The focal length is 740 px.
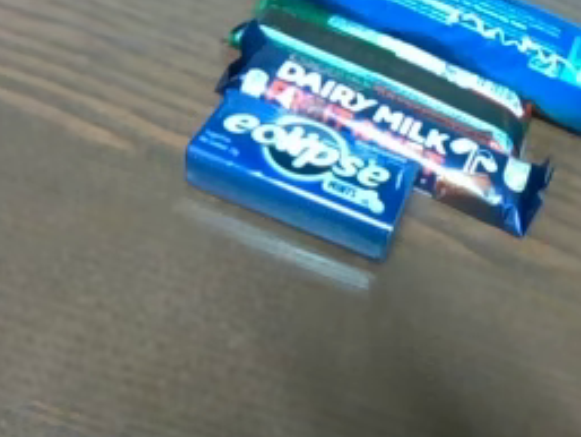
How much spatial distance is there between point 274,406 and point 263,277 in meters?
0.05

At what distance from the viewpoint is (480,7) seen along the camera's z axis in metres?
0.32

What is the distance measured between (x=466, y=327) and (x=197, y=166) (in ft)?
0.37

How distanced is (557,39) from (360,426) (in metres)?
0.19

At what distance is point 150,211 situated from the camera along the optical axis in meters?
0.27

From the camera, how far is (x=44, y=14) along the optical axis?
33.2cm

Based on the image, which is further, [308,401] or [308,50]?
[308,50]

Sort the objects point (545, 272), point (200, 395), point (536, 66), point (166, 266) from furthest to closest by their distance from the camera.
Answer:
point (536, 66)
point (545, 272)
point (166, 266)
point (200, 395)

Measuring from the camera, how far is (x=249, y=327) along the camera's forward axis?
0.25 metres

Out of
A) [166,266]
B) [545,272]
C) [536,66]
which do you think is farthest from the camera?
[536,66]

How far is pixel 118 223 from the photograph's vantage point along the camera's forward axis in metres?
0.27

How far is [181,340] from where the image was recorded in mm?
244

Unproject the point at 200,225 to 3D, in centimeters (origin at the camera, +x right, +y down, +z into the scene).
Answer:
(-3.1, 0.2, 27.4)

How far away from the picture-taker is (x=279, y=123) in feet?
0.92

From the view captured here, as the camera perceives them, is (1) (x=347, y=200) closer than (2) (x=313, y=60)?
Yes

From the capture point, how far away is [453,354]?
0.25 m

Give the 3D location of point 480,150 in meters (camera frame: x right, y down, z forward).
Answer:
(0.078, -0.028, 0.296)

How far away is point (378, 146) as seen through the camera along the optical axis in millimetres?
288

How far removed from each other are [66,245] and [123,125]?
2.32 inches

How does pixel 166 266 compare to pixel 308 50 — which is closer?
pixel 166 266

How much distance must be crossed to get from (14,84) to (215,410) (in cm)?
15.4

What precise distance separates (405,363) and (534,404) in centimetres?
4.7

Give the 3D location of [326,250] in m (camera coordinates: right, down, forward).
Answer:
(0.014, 0.012, 0.273)
